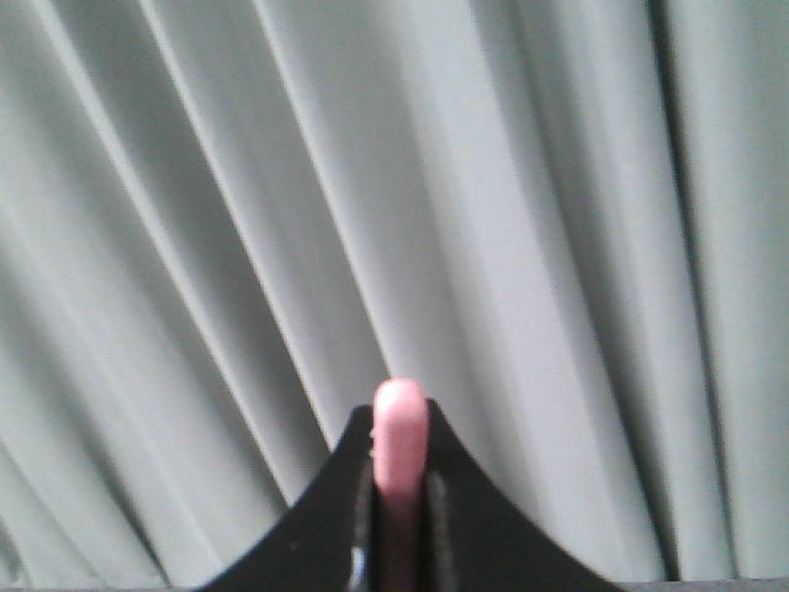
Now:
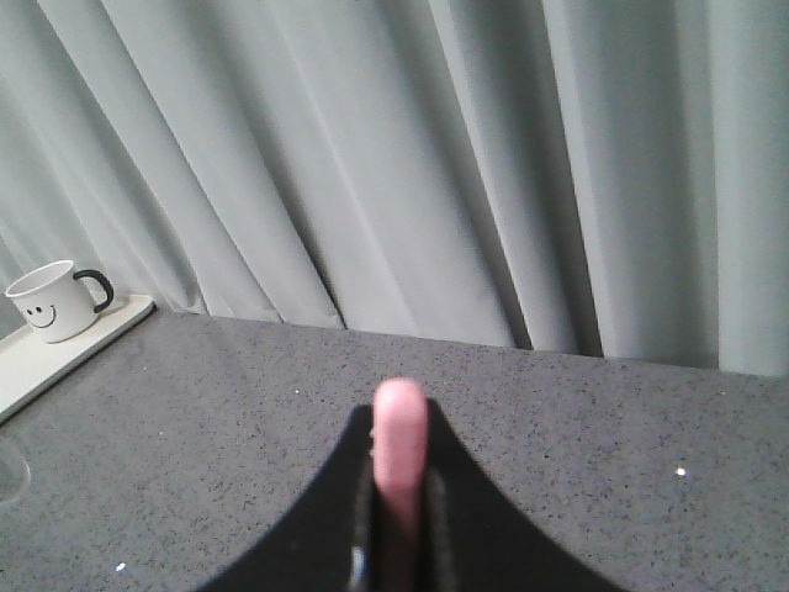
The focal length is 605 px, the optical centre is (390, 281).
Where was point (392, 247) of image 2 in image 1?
[199, 514]
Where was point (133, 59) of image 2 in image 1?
out of view
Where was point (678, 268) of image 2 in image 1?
hidden
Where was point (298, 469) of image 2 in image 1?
out of view
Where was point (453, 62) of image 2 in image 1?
[229, 379]
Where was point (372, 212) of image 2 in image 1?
[180, 488]
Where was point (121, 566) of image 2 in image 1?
out of view
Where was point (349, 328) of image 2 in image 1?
[170, 588]
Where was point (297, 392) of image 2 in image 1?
out of view
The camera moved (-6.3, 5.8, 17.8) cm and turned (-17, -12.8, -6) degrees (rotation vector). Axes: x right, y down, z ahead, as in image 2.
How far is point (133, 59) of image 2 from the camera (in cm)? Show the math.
Same point in image 1: out of view, so can't triangulate
Depth ≈ 56.0 cm
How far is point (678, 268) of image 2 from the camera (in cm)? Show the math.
Same point in image 1: hidden, so can't triangulate
Depth ≈ 45.8 cm
